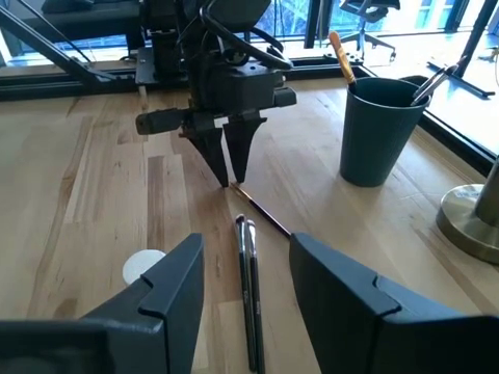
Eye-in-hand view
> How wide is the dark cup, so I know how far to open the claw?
70 mm
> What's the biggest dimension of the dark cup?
121 mm
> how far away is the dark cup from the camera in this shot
331 mm
